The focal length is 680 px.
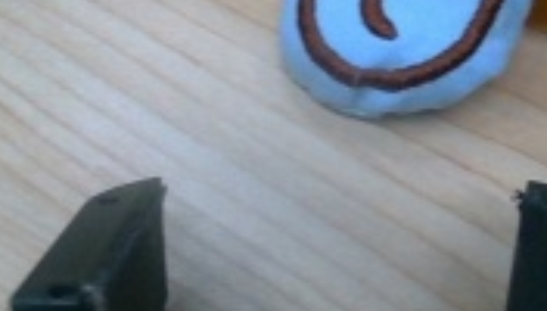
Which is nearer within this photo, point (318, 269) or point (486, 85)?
point (318, 269)

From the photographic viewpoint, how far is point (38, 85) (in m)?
0.136

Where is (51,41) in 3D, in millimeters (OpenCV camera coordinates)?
(-46, -23, 142)

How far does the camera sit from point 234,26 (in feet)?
0.478

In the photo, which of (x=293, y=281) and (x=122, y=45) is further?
(x=122, y=45)

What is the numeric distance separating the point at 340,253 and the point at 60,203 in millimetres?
51

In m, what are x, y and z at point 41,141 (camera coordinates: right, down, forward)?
(-0.044, -0.003, 0.129)

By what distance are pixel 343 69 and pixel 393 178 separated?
2.2 centimetres

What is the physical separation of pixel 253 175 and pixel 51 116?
0.137 ft

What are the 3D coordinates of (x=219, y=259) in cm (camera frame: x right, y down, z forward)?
(-0.9, 1.8, 11.6)

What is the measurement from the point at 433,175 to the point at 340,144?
0.018 meters

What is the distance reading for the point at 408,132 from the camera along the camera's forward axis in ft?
0.430

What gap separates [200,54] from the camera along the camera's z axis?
14.1 cm

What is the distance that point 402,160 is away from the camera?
127mm

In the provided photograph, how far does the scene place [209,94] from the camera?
13.6 cm

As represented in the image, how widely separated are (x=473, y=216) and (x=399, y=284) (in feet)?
0.065

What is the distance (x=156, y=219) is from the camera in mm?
89

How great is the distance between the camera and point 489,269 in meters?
0.115

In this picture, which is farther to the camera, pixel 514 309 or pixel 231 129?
pixel 231 129

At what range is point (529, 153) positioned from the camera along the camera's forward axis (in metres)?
0.129

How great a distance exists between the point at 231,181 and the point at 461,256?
43 millimetres
